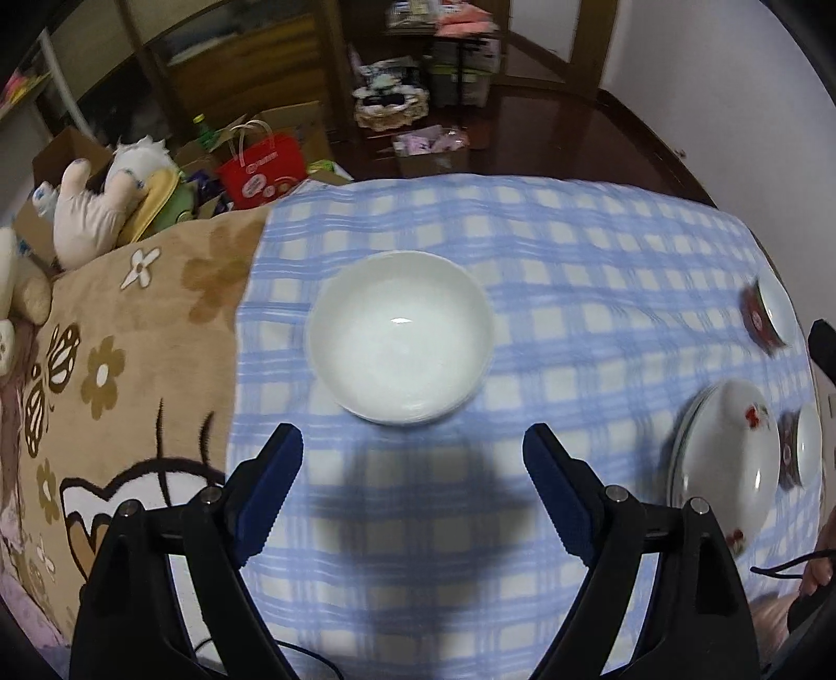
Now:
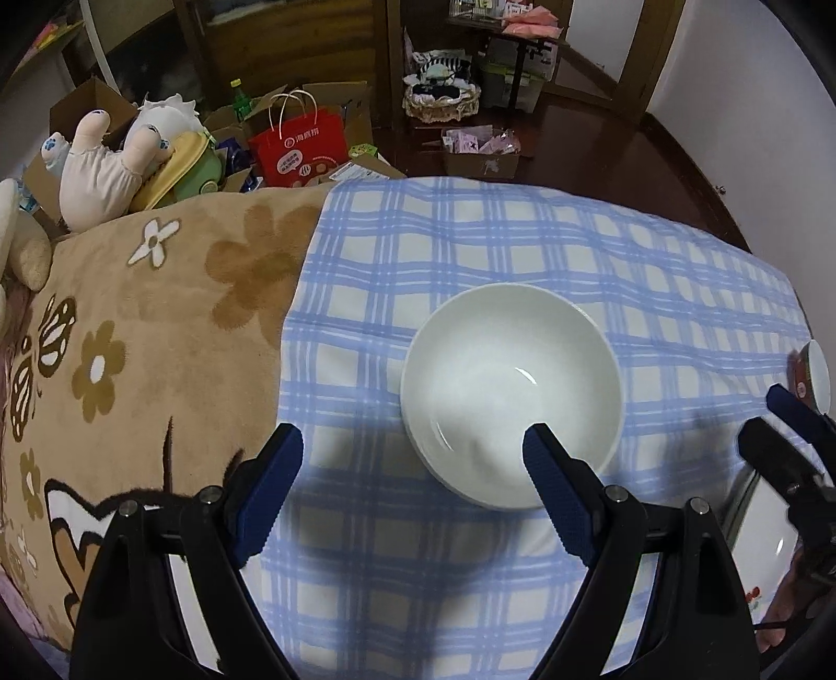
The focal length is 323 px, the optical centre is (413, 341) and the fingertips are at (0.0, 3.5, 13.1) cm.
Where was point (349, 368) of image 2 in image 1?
[285, 337]
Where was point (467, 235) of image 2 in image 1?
[379, 224]
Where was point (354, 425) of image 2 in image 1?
[289, 378]
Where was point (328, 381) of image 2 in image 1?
[270, 348]
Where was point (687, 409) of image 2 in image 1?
[598, 341]
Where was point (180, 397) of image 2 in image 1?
[167, 382]
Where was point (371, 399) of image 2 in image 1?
[299, 356]
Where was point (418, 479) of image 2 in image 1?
[339, 415]
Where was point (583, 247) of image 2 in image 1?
[480, 217]
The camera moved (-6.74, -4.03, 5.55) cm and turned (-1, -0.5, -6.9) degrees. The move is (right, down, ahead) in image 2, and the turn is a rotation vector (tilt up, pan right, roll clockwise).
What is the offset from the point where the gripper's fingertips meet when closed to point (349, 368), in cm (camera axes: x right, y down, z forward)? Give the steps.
In image 1: (285, 337)
Lens distortion: too large to triangulate
Depth by eye ≈ 21.8 cm
Right of the camera = (x − centre x) × depth ÷ focal length = (349 − 413) × 21.8 ÷ 323 = -4.3 cm
Down from the camera = (y − centre y) × depth ÷ focal length = (368 − 341) × 21.8 ÷ 323 = 1.8 cm
From the fingertips = (right, down, depth) − fingertips = (-4.3, 1.8, 21.8) − (0.0, 3.5, 13.1) = (-4.3, -1.7, 8.7) cm
Between the fingers? no
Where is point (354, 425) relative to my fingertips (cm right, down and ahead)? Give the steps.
In image 1: (289, 378)
Lens distortion: small
With the camera's turn undone = (289, 378) rotated by (1, 0.5, 6.9) degrees = (289, 357)
Shift in y = 357 − 425 = -68 px
Pixels from centre = 357 − 341 = 16 px
Depth = (focal length × move down − pixels from centre × move ahead) ÷ shift = (323 × (-4.03) − 16 × 5.55) ÷ (-68) = (-1301.69 − 88.8) ÷ (-68) = -1390.49 ÷ (-68) = 20.4 cm
Right of the camera ≈ -3.9 cm
Down from the camera ≈ 5.5 cm
From the fingertips = (right, down, depth) − fingertips = (-3.9, 5.5, 20.4) − (0.0, 3.5, 13.1) = (-3.9, 2.0, 7.3) cm
Between the fingers? no
